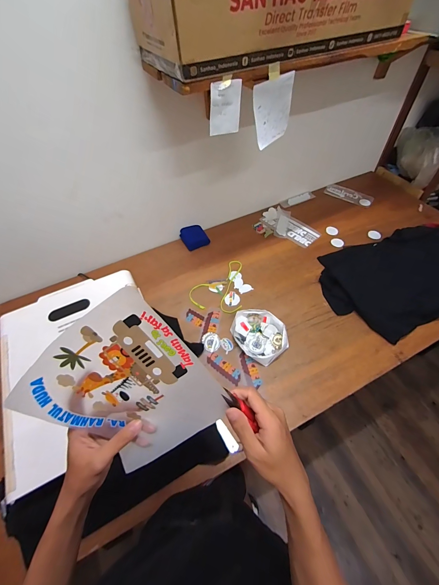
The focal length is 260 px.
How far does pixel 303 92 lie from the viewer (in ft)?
3.561

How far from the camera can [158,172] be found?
1008 mm

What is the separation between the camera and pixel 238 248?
3.861 feet

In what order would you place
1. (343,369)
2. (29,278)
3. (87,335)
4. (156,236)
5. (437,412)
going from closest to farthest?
(87,335), (343,369), (156,236), (29,278), (437,412)

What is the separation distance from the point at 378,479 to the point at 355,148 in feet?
5.754

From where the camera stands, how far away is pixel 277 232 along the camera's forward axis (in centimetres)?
123.1

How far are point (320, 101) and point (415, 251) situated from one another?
2.599 feet

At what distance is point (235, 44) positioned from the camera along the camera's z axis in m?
0.528

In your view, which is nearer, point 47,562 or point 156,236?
point 47,562

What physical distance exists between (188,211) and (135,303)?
3.182 ft

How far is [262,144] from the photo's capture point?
27.96 inches

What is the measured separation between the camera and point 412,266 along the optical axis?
2.742ft

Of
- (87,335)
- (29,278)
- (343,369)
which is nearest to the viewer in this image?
(87,335)

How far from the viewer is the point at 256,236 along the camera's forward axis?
1.218 m

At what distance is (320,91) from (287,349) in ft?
3.598

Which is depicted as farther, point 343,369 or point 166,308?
point 166,308

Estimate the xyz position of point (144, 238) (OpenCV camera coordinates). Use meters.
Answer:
(-0.335, -0.240, 1.159)

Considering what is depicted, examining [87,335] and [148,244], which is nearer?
[87,335]

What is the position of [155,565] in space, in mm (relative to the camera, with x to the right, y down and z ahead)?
(-88, 380, 360)

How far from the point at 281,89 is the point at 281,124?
0.087 metres

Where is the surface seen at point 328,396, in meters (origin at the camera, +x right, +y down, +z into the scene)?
(0.332, 0.318, 0.790)

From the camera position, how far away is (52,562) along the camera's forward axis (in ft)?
1.032

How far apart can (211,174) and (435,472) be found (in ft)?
6.135
